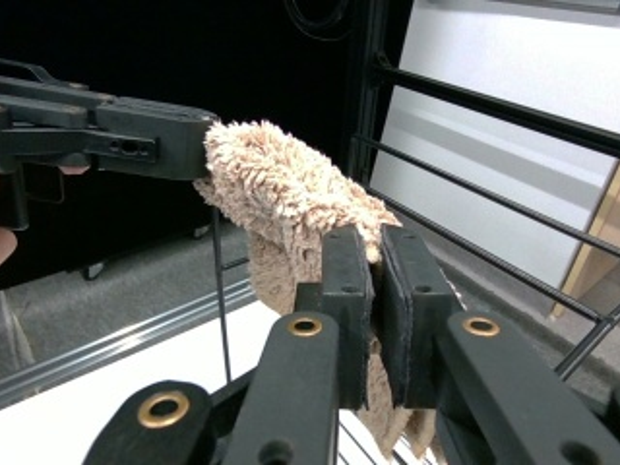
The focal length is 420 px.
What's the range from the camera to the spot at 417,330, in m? 0.077 m
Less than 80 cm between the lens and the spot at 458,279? No
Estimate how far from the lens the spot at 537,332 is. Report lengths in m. 1.345 m
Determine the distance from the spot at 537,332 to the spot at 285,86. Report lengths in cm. 116.8 cm
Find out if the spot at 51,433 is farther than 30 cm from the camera Yes
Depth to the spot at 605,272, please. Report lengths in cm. 155.7 cm
